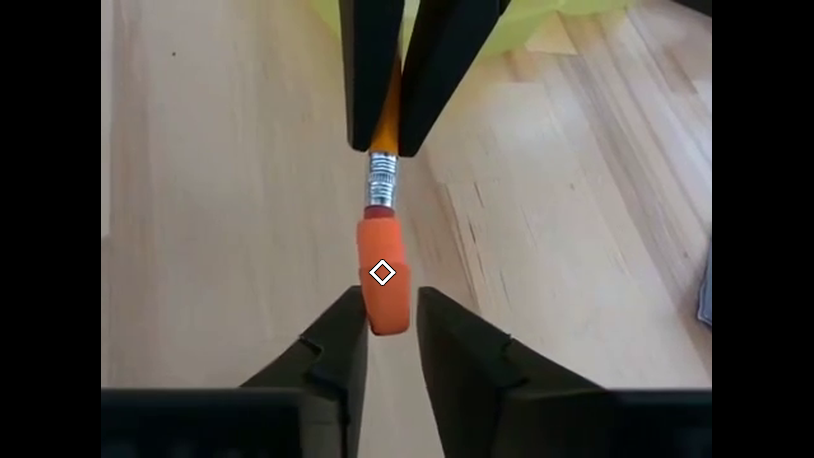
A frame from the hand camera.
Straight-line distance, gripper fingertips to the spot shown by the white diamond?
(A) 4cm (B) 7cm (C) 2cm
C
